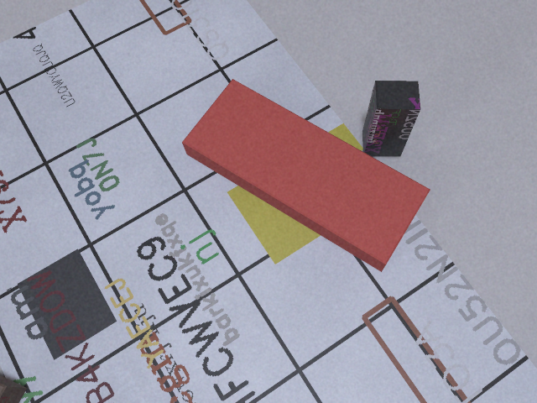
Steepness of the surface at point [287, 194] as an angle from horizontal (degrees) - 0 deg
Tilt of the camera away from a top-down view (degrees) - 21 deg
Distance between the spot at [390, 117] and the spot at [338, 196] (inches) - 1.8 in
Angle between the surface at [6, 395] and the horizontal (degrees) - 89 deg
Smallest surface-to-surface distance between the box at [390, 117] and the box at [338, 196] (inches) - 0.2 in
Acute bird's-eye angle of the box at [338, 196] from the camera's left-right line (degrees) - 34 deg
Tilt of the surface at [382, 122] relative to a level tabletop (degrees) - 90 deg
